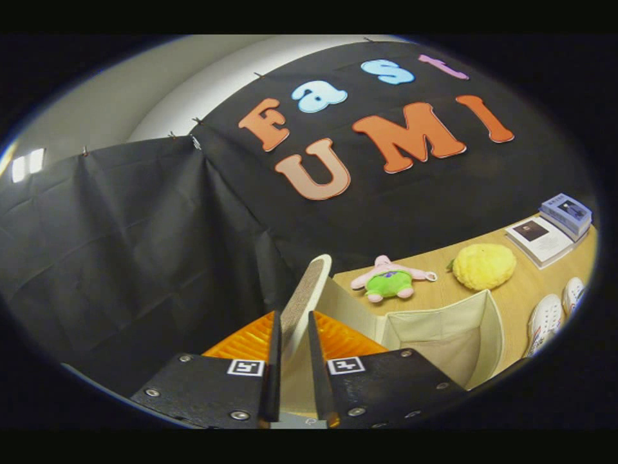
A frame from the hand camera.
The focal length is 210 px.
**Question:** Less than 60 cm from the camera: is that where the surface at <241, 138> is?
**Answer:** Nope

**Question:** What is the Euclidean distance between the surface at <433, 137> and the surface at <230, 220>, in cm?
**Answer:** Roughly 98.5 cm

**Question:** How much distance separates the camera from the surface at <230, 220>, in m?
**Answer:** Roughly 0.960 m

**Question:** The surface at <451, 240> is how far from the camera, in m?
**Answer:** Roughly 0.733 m

